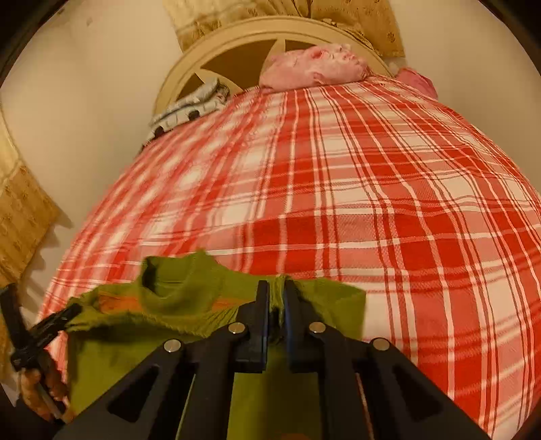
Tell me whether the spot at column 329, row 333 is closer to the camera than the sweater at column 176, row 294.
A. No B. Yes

B. Yes

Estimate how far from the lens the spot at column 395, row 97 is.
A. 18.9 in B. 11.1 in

A. 18.9 in

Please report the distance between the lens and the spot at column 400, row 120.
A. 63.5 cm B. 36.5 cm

B. 36.5 cm

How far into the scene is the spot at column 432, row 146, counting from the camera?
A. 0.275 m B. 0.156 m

A. 0.275 m

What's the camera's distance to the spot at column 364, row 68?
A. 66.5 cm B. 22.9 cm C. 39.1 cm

A. 66.5 cm

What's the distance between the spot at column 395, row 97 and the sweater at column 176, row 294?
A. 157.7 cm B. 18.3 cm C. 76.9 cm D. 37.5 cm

C. 76.9 cm

